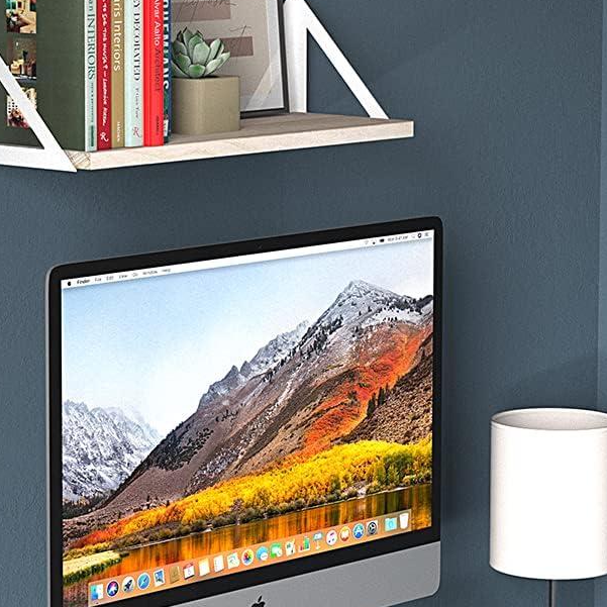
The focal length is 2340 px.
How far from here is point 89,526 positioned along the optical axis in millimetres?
2479

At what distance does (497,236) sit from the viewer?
321 centimetres

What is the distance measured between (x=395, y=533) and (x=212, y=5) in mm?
679

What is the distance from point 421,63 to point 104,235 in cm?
59

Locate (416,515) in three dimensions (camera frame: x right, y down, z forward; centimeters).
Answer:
(14, 26, 290)

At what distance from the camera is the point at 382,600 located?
285 cm

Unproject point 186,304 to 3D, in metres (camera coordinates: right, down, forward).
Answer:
(-0.13, 0.00, 2.56)

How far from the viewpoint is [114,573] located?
2.51m

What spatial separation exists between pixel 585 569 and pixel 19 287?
894 millimetres

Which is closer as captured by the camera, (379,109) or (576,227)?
(379,109)

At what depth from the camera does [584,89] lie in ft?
10.9

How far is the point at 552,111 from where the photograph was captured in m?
3.29

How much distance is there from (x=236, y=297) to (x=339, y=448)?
27 centimetres

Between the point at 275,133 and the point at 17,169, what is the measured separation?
289mm

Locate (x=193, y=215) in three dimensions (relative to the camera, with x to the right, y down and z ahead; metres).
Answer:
(-0.13, -0.10, 2.79)

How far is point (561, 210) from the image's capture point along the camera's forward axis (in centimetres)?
332

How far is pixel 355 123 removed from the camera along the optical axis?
2.76m

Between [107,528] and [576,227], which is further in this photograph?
[576,227]

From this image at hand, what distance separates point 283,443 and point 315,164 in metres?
0.41

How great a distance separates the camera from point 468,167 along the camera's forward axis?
10.4 ft
